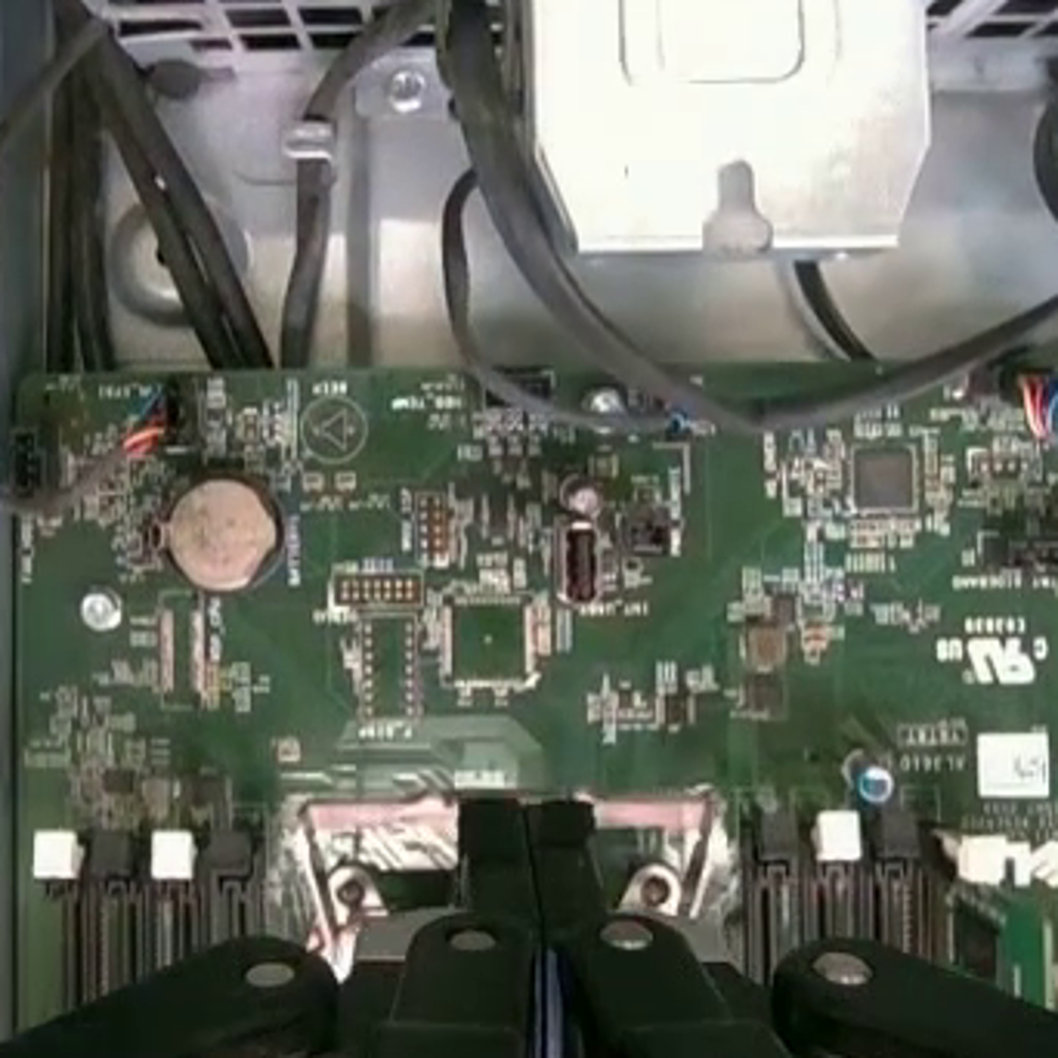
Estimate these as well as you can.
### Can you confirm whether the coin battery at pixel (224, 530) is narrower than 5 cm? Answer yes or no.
Yes

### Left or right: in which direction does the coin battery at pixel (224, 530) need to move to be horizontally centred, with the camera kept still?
Right

